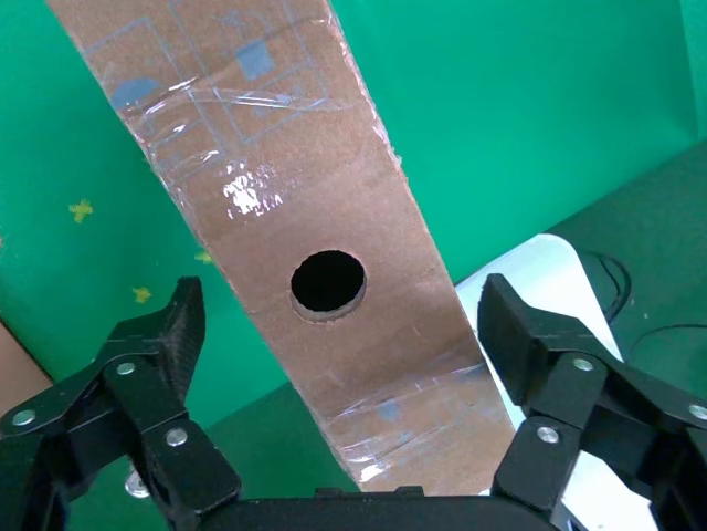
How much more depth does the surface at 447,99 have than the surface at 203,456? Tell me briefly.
Depth-wise, the surface at 447,99 exceeds the surface at 203,456 by 264 millimetres.
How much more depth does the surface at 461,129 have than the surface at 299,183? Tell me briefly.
Depth-wise, the surface at 461,129 exceeds the surface at 299,183 by 245 millimetres.
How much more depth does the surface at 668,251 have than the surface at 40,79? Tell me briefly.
Depth-wise, the surface at 668,251 exceeds the surface at 40,79 by 230 millimetres.
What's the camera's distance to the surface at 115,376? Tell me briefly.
The surface at 115,376 sits 103 millimetres from the camera.
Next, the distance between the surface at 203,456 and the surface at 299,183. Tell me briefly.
The Euclidean distance from the surface at 203,456 to the surface at 299,183 measures 63 millimetres.
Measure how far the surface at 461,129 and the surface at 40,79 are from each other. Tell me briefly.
The 3D distance between the surface at 461,129 and the surface at 40,79 comes to 275 millimetres.
